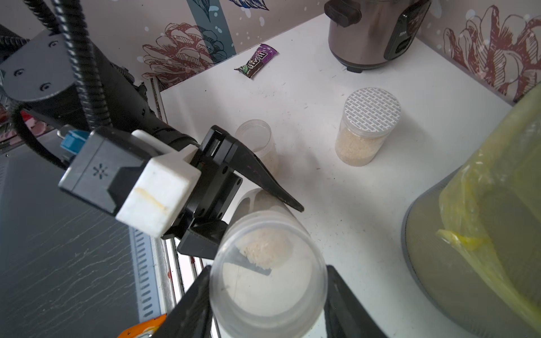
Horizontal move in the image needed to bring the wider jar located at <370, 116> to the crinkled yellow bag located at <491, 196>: right.
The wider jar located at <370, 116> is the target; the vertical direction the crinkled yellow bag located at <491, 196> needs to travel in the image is up.
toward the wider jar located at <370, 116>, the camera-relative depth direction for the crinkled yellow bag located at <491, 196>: farther
